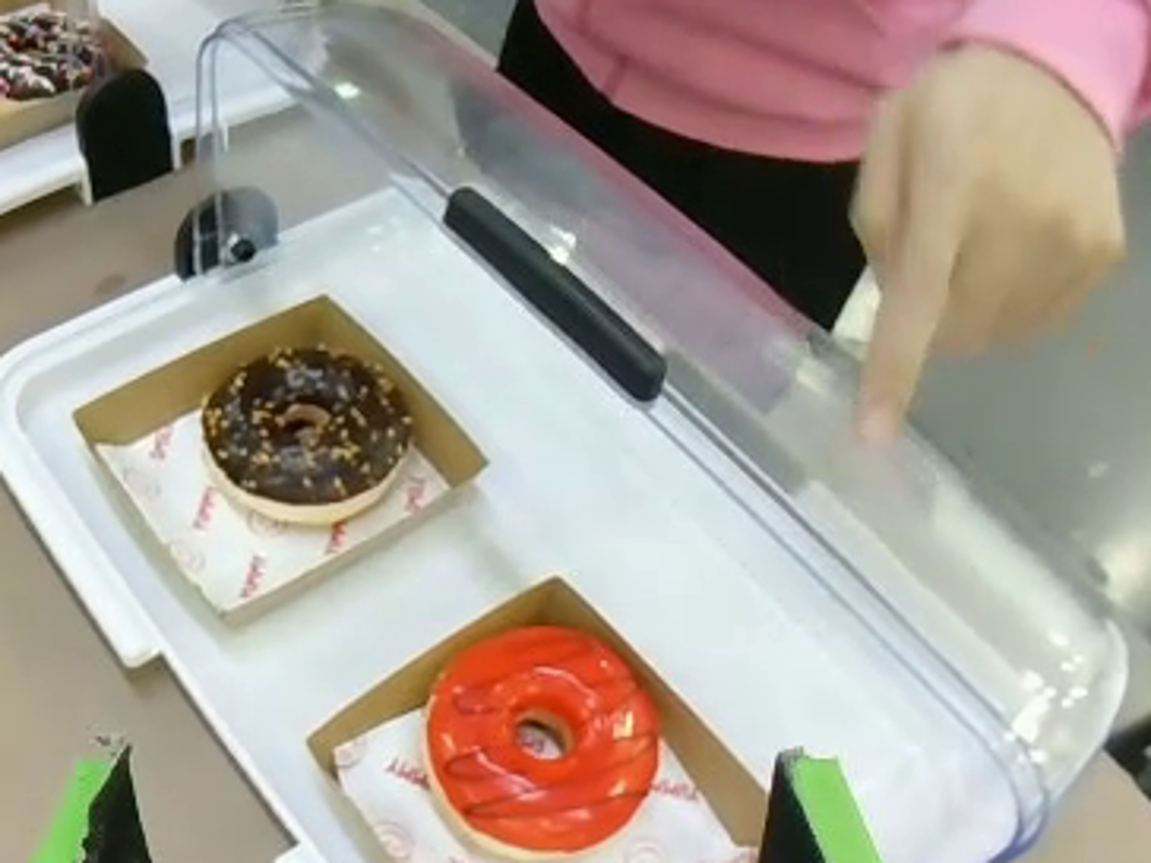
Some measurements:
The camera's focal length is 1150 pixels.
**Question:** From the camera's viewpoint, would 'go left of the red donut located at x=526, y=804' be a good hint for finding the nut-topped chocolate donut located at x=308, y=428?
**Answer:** yes

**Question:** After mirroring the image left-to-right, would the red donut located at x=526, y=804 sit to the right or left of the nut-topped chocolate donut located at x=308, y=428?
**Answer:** left

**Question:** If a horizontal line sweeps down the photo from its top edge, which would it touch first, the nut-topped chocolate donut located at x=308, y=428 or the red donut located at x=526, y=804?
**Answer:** the nut-topped chocolate donut

